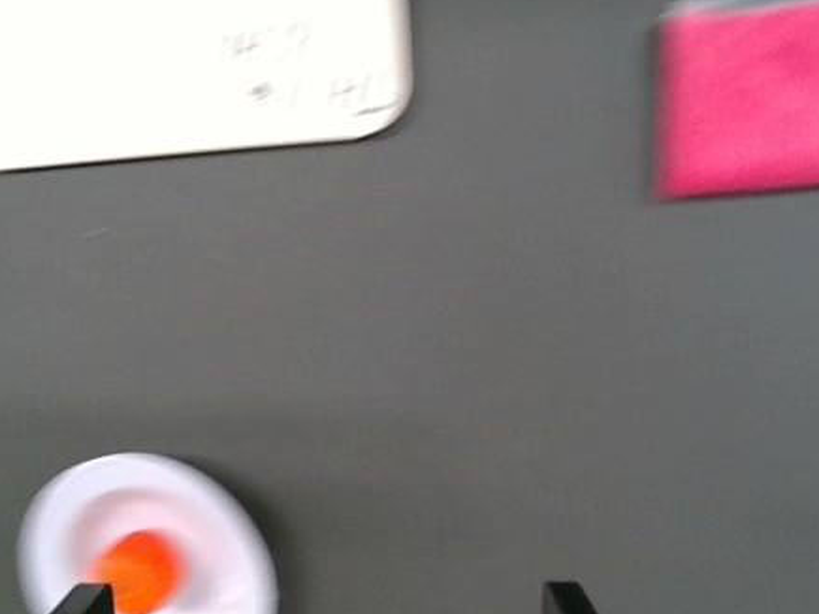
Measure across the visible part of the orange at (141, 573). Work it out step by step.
Actual size: about 6.6 cm
Edge pixels: (115, 542), (168, 604)
Size in the image = sqrt((168 - 115)^2 + (604 - 542)^2) = 82 px
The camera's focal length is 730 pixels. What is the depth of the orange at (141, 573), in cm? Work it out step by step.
Depth = focal length * actual size / size in the image = 730 * 6.6 / 82 = 58.8 cm
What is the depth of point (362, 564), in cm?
58.3
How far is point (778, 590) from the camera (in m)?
0.511
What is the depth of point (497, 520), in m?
0.550
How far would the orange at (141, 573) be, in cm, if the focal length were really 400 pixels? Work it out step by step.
Depth = focal length * actual size / size in the image = 400 * 6.6 / 82 = 32.2 cm
